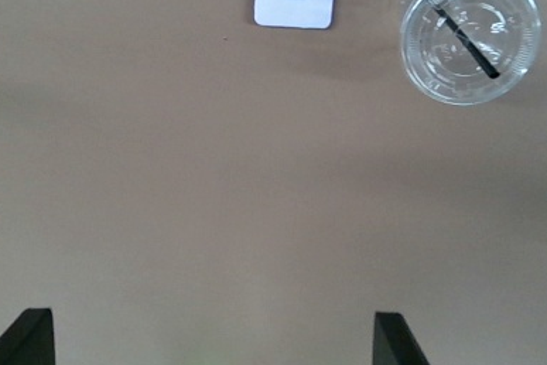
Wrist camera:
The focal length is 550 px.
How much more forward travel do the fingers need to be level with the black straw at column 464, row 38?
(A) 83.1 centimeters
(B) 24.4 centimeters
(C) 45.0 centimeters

B

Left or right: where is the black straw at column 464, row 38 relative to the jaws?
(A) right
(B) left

A

